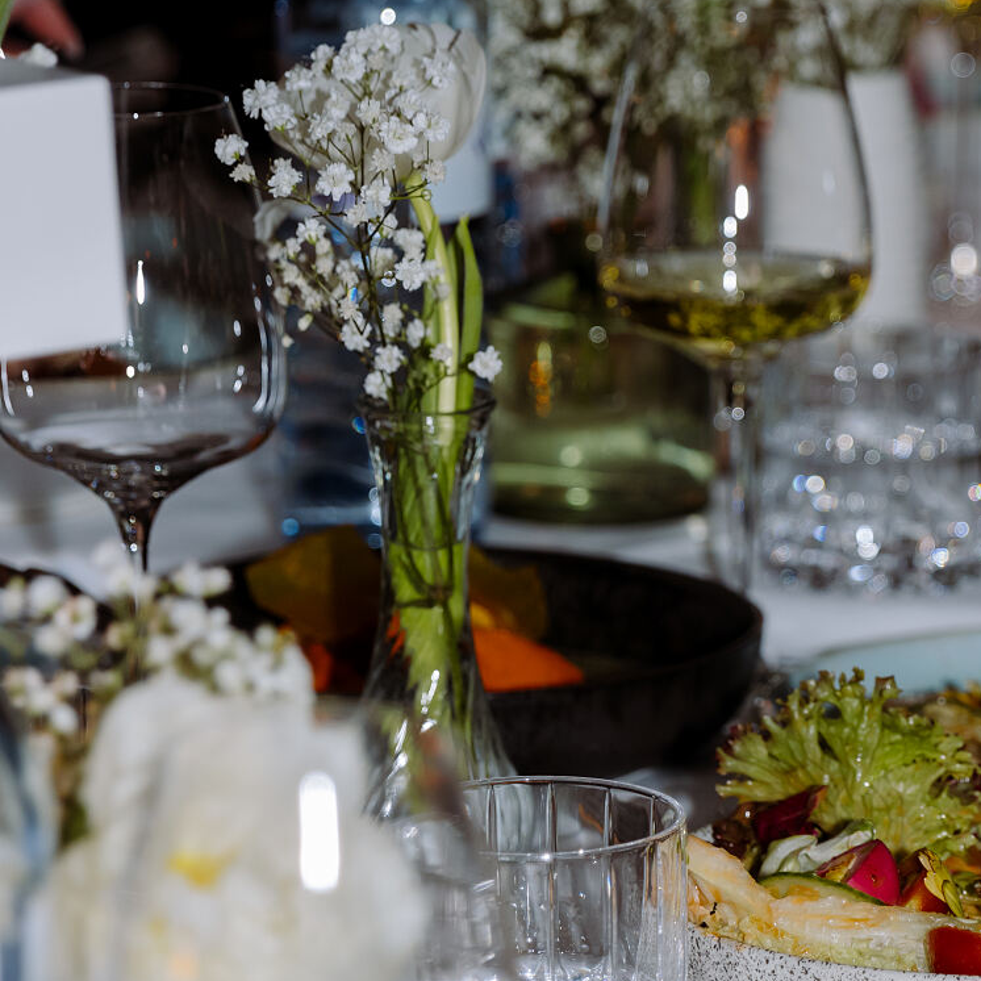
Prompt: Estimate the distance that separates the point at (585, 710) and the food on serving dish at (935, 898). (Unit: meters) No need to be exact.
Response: Just about 0.18 meters.

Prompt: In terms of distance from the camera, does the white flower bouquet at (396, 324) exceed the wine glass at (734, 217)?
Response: no

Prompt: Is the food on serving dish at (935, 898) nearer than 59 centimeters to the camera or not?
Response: no

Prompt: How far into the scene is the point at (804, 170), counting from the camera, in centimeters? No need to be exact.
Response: Depth: 151 centimeters.

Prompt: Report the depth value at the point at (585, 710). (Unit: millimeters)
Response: 1302 millimeters.

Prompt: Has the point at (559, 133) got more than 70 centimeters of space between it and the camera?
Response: yes

